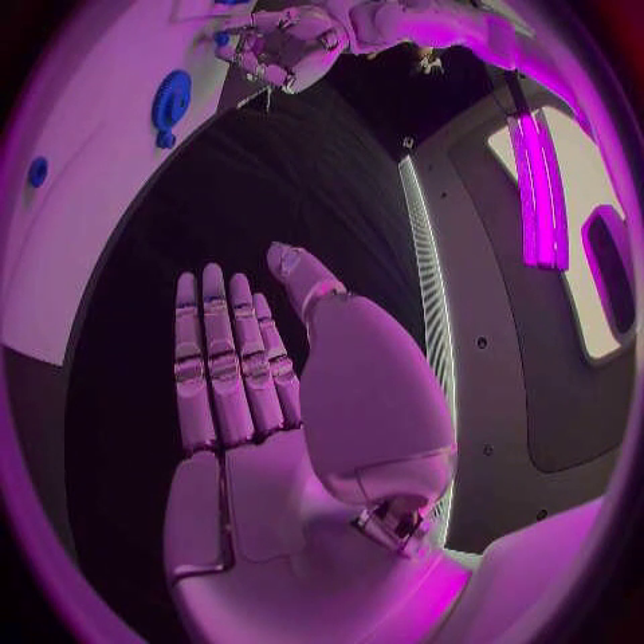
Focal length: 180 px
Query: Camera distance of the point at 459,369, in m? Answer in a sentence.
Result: Seen from the camera, the point at 459,369 lies at a depth of 1.35 meters.
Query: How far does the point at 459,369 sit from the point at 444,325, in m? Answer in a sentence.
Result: The actual distance between the point at 444,325 and the point at 459,369 is close to 0.37 meters.
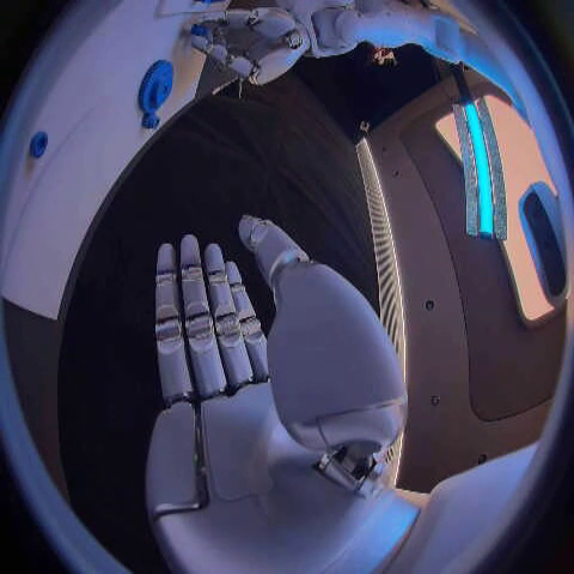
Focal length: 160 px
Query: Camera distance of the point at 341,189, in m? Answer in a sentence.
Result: Seen from the camera, the point at 341,189 lies at a depth of 1.42 meters.
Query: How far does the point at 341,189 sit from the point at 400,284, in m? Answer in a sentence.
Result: The actual distance between the point at 400,284 and the point at 341,189 is close to 1.03 meters.
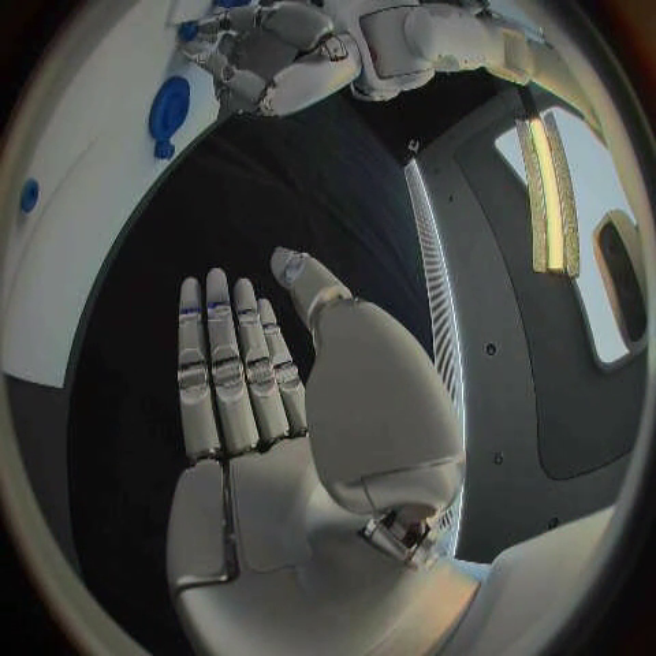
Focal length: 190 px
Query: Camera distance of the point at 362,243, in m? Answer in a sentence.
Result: Seen from the camera, the point at 362,243 lies at a depth of 1.10 meters.
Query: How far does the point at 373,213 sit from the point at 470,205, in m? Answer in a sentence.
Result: The actual distance between the point at 470,205 and the point at 373,213 is close to 1.21 meters.
